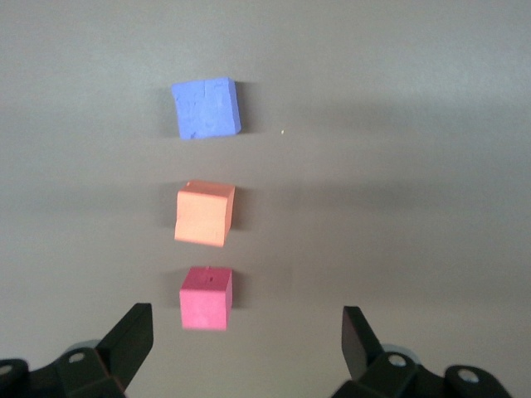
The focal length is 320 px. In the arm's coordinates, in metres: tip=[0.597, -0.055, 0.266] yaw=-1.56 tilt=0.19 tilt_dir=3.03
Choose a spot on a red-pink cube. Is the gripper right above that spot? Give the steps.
Red-pink cube: pixel (206, 299)
Where the gripper would land: (264, 193)
Gap right in the image ~ -0.077 m
Gap up in the image ~ -0.128 m
Image right, in the arm's axes = (cos(yaw), sin(yaw)) = (cos(-1.56), sin(-1.56)) = (0.011, -1.000)
Image up, in the arm's axes = (-sin(yaw), cos(yaw)) = (1.000, 0.011)
Move = gap right * image right + gap up * image up = -0.077 * (0.011, -1.000) + (-0.128) * (1.000, 0.011) = (-0.129, 0.076) m
Target = tip + move = (0.597, -0.055) + (-0.129, 0.076) = (0.468, 0.021) m
Length of the move = sqrt((-0.129)**2 + 0.076**2) = 0.150 m
Lined up (within 0.02 m)? 0.150 >= 0.02, so no
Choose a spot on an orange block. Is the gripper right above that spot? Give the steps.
Orange block: pixel (203, 214)
Where the gripper would land: (264, 193)
Gap right in the image ~ -0.069 m
Gap up in the image ~ -0.008 m
Image right, in the arm's axes = (cos(yaw), sin(yaw)) = (cos(-1.56), sin(-1.56)) = (0.011, -1.000)
Image up, in the arm's axes = (-sin(yaw), cos(yaw)) = (1.000, 0.011)
Move = gap right * image right + gap up * image up = -0.069 * (0.011, -1.000) + (-0.008) * (1.000, 0.011) = (-0.009, 0.069) m
Target = tip + move = (0.597, -0.055) + (-0.009, 0.069) = (0.588, 0.014) m
Length of the move = sqrt((-0.009)**2 + 0.069**2) = 0.070 m
Lined up (within 0.02 m)? 0.070 >= 0.02, so no
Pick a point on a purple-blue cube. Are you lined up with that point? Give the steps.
Purple-blue cube: pixel (206, 109)
Where the gripper would land: (264, 193)
Gap right in the image ~ -0.058 m
Gap up in the image ~ 0.109 m
Image right, in the arm's axes = (cos(yaw), sin(yaw)) = (cos(-1.56), sin(-1.56)) = (0.011, -1.000)
Image up, in the arm's axes = (-sin(yaw), cos(yaw)) = (1.000, 0.011)
Move = gap right * image right + gap up * image up = -0.058 * (0.011, -1.000) + 0.109 * (1.000, 0.011) = (0.108, 0.059) m
Target = tip + move = (0.597, -0.055) + (0.108, 0.059) = (0.705, 0.004) m
Length of the move = sqrt(0.108**2 + 0.059**2) = 0.123 m
Lined up (within 0.02 m)? 0.123 >= 0.02, so no
